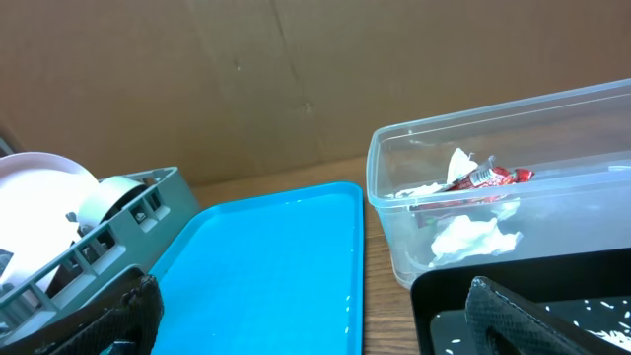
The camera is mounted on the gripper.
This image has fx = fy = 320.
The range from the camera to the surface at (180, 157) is 28.4 inches.
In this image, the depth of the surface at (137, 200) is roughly 18.6 inches.
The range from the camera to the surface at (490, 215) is 10.6 inches.
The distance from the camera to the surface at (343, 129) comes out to 24.2 inches.
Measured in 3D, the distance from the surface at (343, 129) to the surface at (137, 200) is 14.6 inches.
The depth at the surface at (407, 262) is 12.3 inches.
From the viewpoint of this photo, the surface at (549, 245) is 11.1 inches away.
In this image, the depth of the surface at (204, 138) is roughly 26.9 inches.
